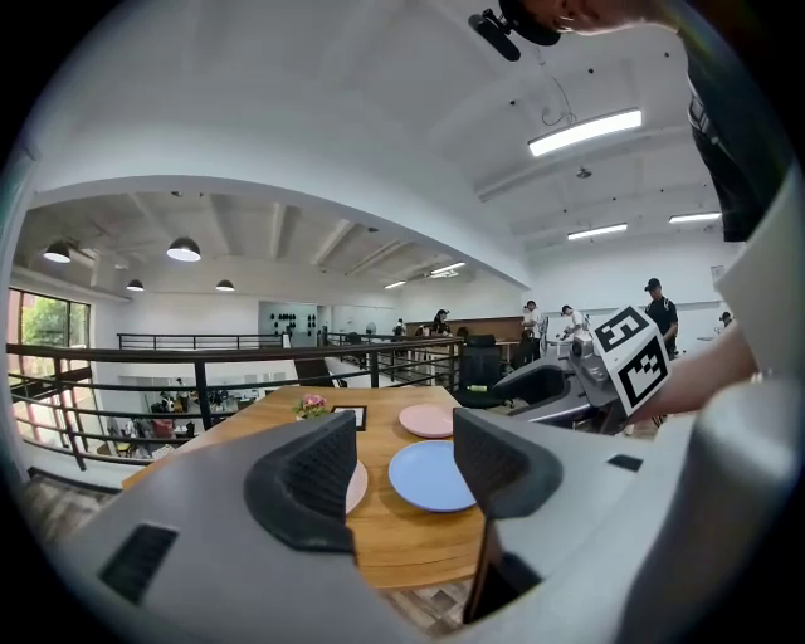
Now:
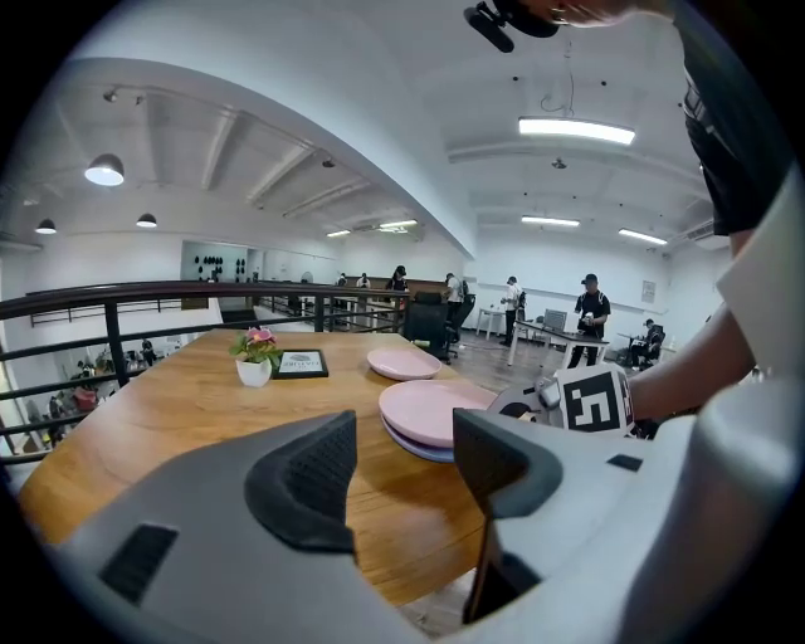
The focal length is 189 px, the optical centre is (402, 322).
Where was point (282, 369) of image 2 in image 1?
hidden
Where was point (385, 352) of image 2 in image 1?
[417, 409]
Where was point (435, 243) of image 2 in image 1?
[487, 280]
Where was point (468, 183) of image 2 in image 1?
[505, 215]
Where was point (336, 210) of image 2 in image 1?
[390, 264]
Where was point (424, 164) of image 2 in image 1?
[456, 211]
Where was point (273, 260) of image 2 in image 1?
[340, 314]
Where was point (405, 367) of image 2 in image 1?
[434, 423]
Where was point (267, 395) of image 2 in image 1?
hidden
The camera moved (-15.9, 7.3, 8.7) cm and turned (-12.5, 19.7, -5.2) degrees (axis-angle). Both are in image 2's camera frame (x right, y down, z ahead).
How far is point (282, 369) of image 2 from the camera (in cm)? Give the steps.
Same point in image 1: hidden, so can't triangulate
Depth ≈ 47.8 cm
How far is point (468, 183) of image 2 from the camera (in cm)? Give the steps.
Same point in image 1: (505, 215)
Lens distortion: too large to triangulate
Depth ≈ 325.6 cm
